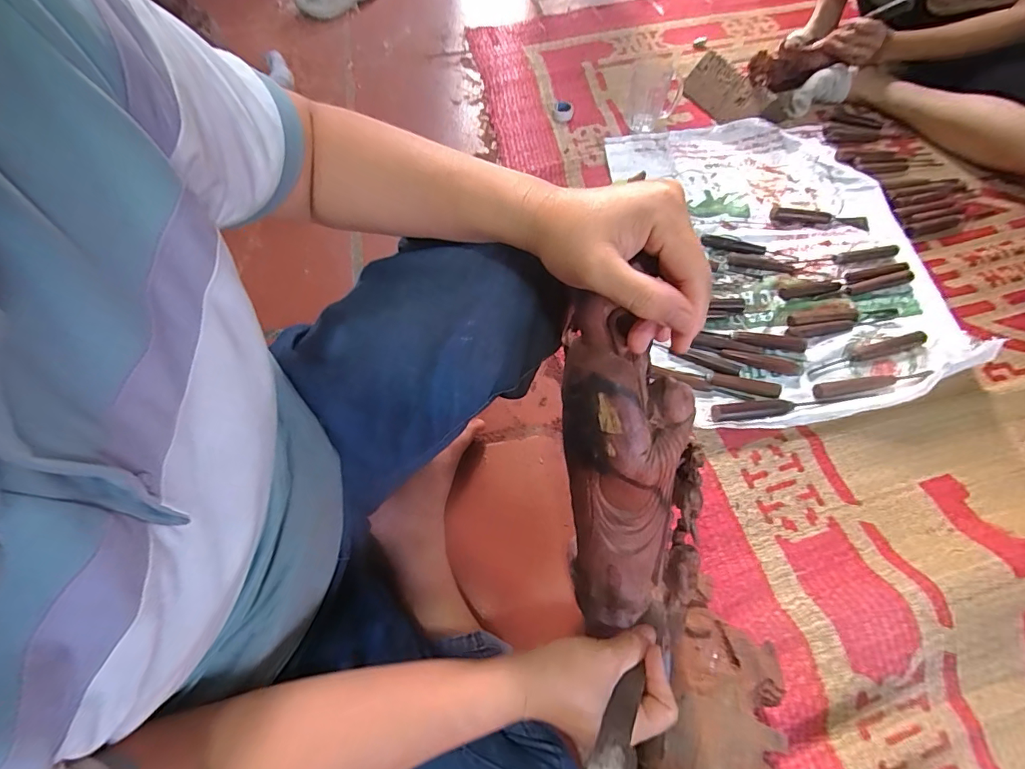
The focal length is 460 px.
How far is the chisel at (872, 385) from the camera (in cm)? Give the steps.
Edge pixels: (812, 392), (932, 373)
Physical span ≈ 17.6 cm
Apparent span = √((932 - 812)² + (392 - 373)²) = 121 px
Depth = focal length · physical span / apparent span = 460 · 17.6 / 121 = 66.9 cm
